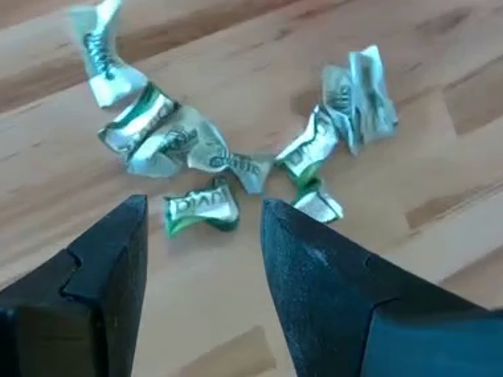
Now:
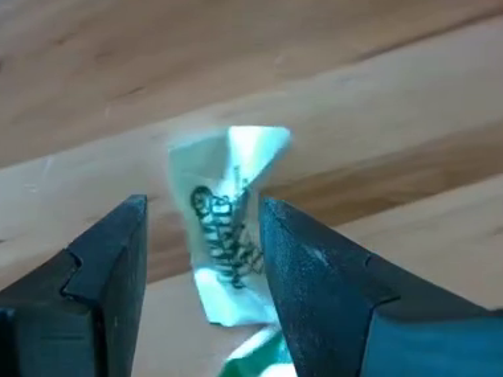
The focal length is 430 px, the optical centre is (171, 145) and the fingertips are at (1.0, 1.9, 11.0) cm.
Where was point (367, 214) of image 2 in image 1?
[167, 49]
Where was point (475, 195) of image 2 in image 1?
[216, 38]
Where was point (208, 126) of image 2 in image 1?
[86, 8]
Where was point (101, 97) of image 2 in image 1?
out of view
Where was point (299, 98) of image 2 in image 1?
out of view
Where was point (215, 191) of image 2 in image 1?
[94, 34]
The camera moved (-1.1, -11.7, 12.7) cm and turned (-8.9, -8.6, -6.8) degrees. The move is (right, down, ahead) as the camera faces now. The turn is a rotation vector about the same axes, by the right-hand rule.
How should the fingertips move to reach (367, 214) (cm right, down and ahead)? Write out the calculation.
In image 1: (167, 49)
Lens distortion: small
With the camera's turn undone = (167, 49) rotated by (8.9, 8.6, 6.8) degrees = (250, -22)
Disparity in y = -22 − 214 = -236 px
Pixels from centre = -22 − 145 = -167 px
Depth = (focal length × move down − pixels from centre × move ahead) / disparity = (430 × (-11.7) − (-167) × 12.7) / (-236) = (-5031 − (-2120.9)) / (-236) = -2910.1 / (-236) = 12.3 cm
Right of the camera = (x − centre x) × depth / focal length = (367 − 171) × 12.3 / 430 = 5.6 cm
Down from the camera = (y − centre y) × depth / focal length = (214 − 145) × 12.3 / 430 = 2.0 cm
From the fingertips = (right, down, depth) − fingertips = (5.6, 2.0, 12.3) − (1.0, 1.9, 11.0) = (4.6, 0.1, 1.3) cm
Between the fingers? maybe
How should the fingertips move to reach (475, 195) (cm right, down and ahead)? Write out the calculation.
In image 1: (216, 38)
Lens distortion: small
With the camera's turn undone = (216, 38) rotated by (8.9, 8.6, 6.8) degrees = (305, -30)
Disparity in y = -30 − 195 = -225 px
Pixels from centre = -30 − 145 = -175 px
Depth = (focal length × move down − pixels from centre × move ahead) / disparity = (430 × (-11.7) − (-175) × 12.7) / (-225) = (-5031 − (-2222.5)) / (-225) = -2808.5 / (-225) = 12.5 cm
Right of the camera ≈ 9.0 cm
Down from the camera ≈ 1.5 cm
From the fingertips = (right, down, depth) − fingertips = (9.0, 1.5, 12.5) − (1.0, 1.9, 11.0) = (8.0, -0.4, 1.5) cm
Between the fingers? no
